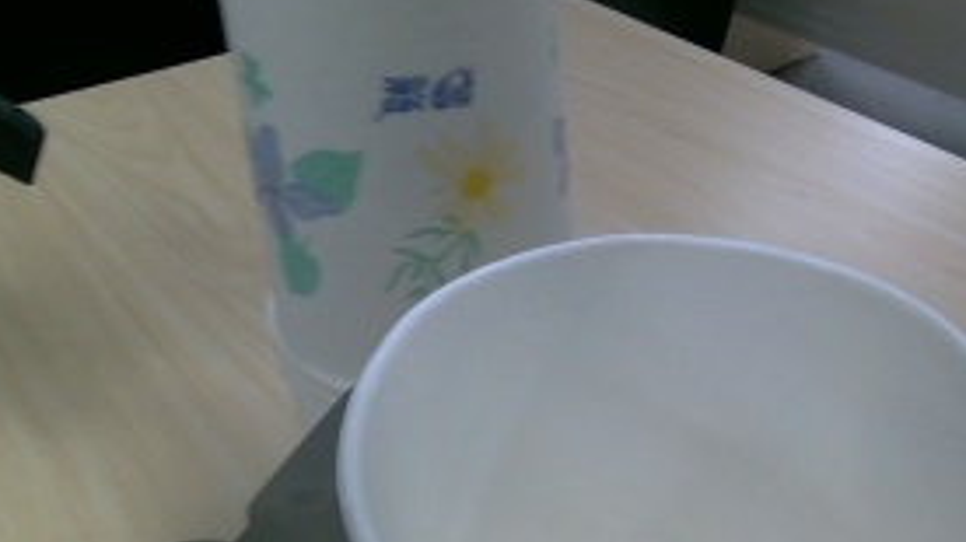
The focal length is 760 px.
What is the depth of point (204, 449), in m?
0.264
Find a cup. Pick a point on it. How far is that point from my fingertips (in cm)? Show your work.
Where the fingertips would meet: at (654, 417), depth ≈ 11.2 cm
Cup: at (390, 47), depth ≈ 11.2 cm
Ahead = object depth - fingertip depth = 11.2 - 11.2 = 0.0 cm
Right of the fingertips ≈ -3.9 cm
Down from the fingertips ≈ -5.5 cm
Distance = sqrt(ahead^2 + right^2 + down^2) = sqrt(0.0^2 + (-3.9)^2 + (-5.5)^2) = 6.7 cm
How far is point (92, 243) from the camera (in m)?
0.348
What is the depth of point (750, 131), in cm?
45.4
